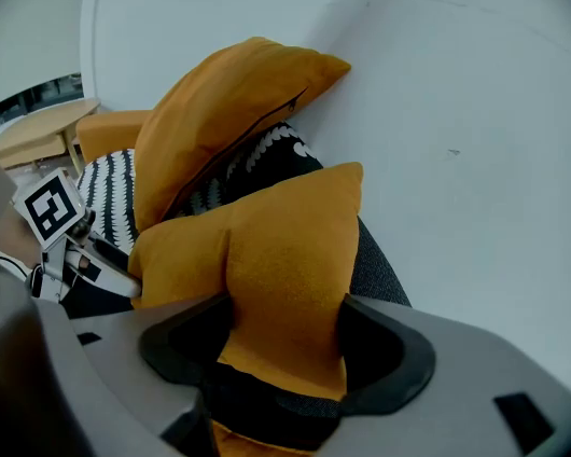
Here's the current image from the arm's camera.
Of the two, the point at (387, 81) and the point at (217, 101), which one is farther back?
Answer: The point at (217, 101).
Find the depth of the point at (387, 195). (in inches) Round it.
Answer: Approximately 6 in.
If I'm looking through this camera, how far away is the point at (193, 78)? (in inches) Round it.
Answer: Approximately 10 in.
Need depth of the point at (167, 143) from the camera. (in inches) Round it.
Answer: Approximately 9 in.
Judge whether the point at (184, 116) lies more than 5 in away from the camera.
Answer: Yes.
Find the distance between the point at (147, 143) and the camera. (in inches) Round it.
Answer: Approximately 11 in.
